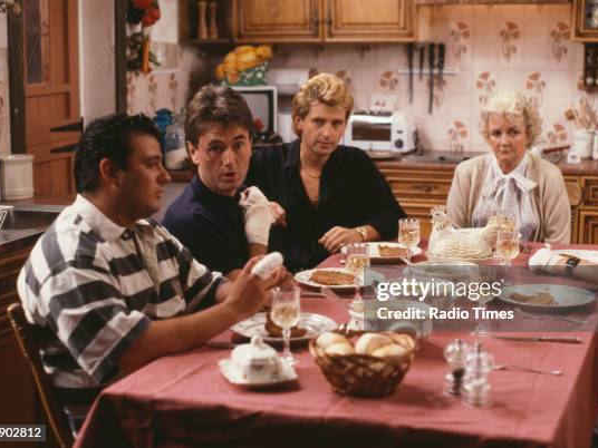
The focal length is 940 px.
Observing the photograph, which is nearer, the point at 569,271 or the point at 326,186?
the point at 569,271

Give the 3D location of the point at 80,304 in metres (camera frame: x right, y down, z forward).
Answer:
(-0.44, 0.16, 1.88)

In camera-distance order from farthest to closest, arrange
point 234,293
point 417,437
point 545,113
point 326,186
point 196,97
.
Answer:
point 545,113 > point 326,186 > point 196,97 > point 234,293 > point 417,437

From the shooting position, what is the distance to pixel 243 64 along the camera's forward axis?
586cm

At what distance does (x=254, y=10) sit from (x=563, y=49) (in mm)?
1875

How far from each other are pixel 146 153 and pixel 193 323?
0.40 metres

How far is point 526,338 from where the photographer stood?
212cm

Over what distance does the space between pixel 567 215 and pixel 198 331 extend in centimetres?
214

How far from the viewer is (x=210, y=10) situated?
5854 mm

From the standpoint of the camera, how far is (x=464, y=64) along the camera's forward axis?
5.75 m

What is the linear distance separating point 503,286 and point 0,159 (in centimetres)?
222

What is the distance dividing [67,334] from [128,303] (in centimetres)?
20

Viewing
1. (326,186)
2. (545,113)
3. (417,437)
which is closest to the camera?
(417,437)

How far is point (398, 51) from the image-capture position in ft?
19.2

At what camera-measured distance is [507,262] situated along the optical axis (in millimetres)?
2762

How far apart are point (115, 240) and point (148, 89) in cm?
357

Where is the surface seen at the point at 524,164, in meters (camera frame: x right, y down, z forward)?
(0.91, -0.24, 3.78)

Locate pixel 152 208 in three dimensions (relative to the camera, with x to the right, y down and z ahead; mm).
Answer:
(-327, -34, 2097)

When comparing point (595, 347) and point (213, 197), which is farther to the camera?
point (213, 197)

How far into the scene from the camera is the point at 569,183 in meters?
5.01

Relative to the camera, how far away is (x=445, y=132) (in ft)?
19.2

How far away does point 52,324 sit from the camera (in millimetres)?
1946

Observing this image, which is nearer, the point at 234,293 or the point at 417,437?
the point at 417,437
